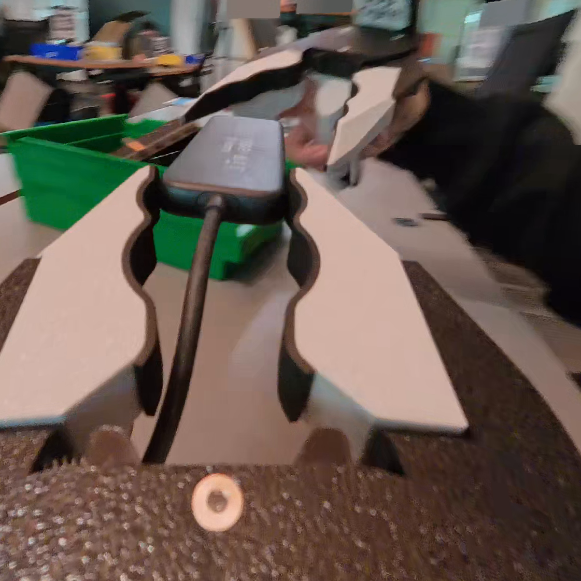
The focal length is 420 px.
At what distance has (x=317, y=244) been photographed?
0.101m

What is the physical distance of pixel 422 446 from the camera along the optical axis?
0.069 m

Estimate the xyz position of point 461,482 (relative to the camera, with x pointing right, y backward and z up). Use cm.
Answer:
(2.1, -6.6, -2.4)

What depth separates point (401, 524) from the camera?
57 millimetres

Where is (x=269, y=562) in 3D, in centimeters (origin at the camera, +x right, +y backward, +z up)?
(-0.3, -5.2, -2.8)

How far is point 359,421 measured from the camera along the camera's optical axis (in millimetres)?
71

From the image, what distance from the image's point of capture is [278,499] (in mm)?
56

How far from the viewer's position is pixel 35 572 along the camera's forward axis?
0.047 meters

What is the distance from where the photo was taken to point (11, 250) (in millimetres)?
379

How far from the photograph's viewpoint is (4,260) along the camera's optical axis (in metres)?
0.364

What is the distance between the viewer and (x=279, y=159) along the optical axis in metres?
0.140
